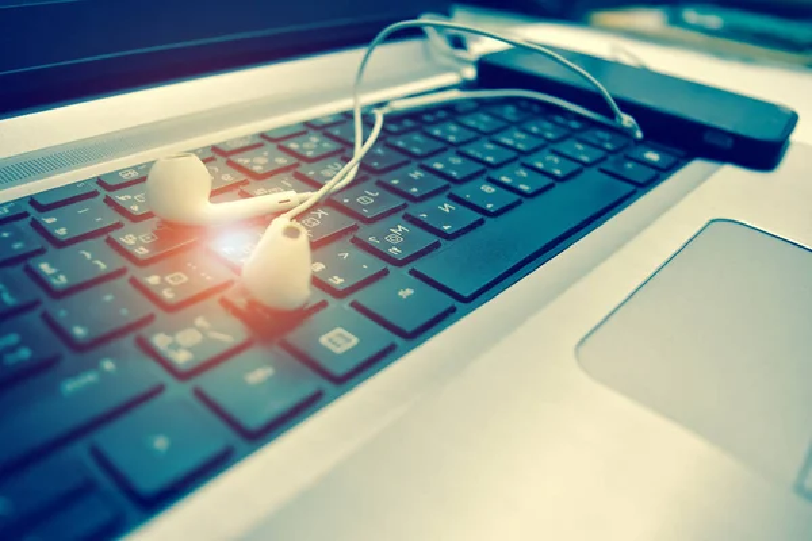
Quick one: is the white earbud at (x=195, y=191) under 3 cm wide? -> yep
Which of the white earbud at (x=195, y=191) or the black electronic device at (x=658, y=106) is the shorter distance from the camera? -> the white earbud
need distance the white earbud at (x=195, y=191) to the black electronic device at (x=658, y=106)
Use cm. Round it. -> 19 cm
